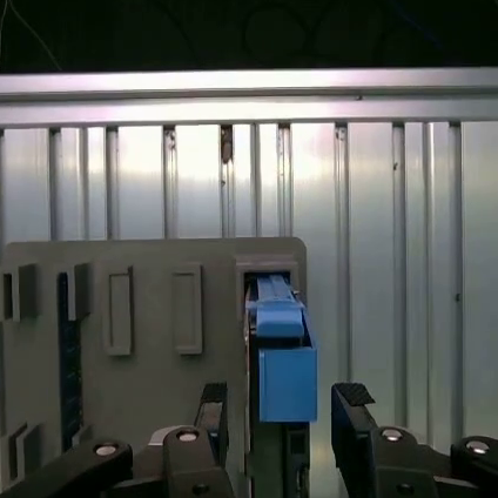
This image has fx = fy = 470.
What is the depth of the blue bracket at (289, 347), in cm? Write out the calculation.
Real span: about 2.1 cm
Edge pixels: (258, 351), (314, 345)
Span in pixels = sqrt((314 - 258)^2 + (351 - 345)^2) = 56 px
Depth = focal length * real span / span in pixels = 470 * 2.1 / 56 = 17.6 cm
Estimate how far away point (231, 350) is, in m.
0.318
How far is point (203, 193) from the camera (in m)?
0.327
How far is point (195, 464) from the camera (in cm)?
9.8
